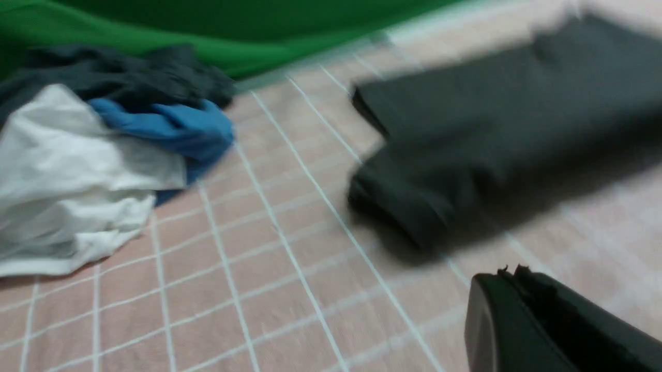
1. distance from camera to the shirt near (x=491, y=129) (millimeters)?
Its depth is about 357 mm.
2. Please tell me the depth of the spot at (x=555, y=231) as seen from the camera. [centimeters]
33 cm or so.
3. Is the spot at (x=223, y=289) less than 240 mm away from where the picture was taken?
no
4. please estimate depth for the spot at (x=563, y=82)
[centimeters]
Depth: 44 cm.
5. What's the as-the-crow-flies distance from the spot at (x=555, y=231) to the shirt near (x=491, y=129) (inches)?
Just about 3 in.
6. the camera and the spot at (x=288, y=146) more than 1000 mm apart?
no
